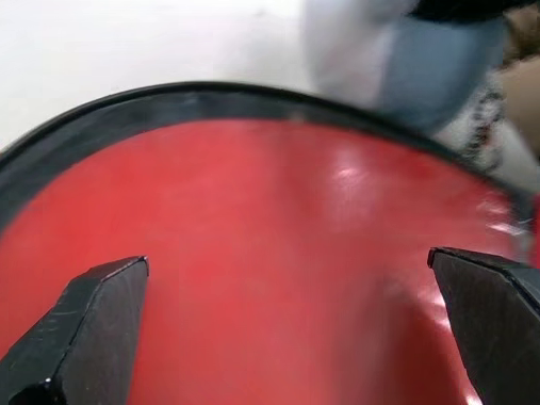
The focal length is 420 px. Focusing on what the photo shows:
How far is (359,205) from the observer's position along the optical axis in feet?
0.460

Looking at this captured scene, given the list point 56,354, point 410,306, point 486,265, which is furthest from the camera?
point 410,306

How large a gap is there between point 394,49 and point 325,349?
11.6cm

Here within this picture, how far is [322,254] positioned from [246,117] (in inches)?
2.36

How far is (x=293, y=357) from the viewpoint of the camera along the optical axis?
0.101 m

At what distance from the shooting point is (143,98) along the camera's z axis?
15.0cm

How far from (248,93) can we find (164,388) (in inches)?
4.29

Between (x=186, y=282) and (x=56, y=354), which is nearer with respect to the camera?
(x=56, y=354)

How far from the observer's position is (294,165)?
146 millimetres

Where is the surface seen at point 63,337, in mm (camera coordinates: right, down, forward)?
(-32, 21, 62)

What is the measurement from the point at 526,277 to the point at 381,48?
0.369ft

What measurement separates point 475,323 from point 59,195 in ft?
0.365

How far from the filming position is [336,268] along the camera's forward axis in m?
0.120

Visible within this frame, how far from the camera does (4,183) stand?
11.6 centimetres

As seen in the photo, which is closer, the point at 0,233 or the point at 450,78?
the point at 0,233

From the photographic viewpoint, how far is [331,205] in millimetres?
138

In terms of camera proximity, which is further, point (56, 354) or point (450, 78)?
point (450, 78)

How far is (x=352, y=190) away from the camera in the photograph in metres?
0.144

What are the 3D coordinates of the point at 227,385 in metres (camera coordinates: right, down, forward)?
(-0.010, 0.042, 0.094)

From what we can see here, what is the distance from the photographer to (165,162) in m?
0.136

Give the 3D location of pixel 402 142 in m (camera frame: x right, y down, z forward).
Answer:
(0.049, -0.022, 0.160)

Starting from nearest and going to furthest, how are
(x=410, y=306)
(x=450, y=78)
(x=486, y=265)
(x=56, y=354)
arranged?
(x=56, y=354), (x=486, y=265), (x=410, y=306), (x=450, y=78)

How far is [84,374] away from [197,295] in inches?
1.83
